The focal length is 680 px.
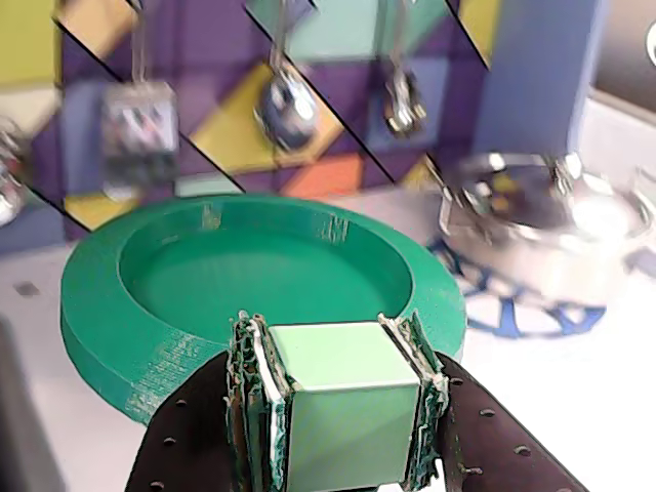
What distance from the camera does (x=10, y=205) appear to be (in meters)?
0.275

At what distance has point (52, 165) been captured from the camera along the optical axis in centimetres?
29.7

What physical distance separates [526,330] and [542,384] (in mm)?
41

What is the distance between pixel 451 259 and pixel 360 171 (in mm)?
92

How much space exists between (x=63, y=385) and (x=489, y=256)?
0.199 metres

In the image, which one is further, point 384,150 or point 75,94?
point 384,150

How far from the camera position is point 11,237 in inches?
11.86

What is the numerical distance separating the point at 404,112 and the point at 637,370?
18.8cm

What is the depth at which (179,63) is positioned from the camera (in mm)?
313

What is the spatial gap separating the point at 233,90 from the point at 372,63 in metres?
0.084

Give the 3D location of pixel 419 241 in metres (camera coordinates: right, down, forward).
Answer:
(0.038, -0.001, 0.377)

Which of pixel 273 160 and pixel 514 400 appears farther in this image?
pixel 273 160

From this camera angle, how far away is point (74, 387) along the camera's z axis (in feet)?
0.774

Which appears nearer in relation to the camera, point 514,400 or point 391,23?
point 514,400

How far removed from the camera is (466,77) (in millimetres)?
416

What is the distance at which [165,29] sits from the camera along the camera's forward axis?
30.1 cm

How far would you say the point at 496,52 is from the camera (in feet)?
1.336

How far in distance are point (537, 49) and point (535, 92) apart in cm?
2.5

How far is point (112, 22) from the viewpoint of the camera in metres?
0.285

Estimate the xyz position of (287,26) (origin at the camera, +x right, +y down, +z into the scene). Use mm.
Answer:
(-32, -108, 331)

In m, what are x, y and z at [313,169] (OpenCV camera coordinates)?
(-0.022, -0.042, 0.390)
